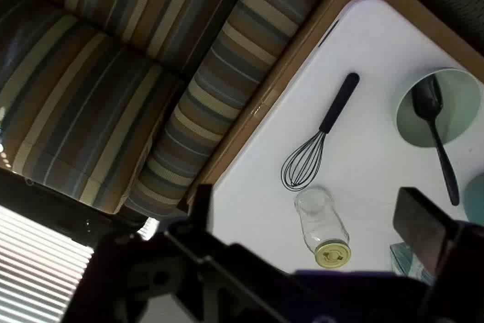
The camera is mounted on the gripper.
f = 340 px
Drag the jar horizontally toward the nearest side edge of the frame. Which of its sides is at the back, left or right?
left
Using top-left origin pixel coordinates, which of the gold lid or the whisk has the maximum vertical coordinate?
the gold lid
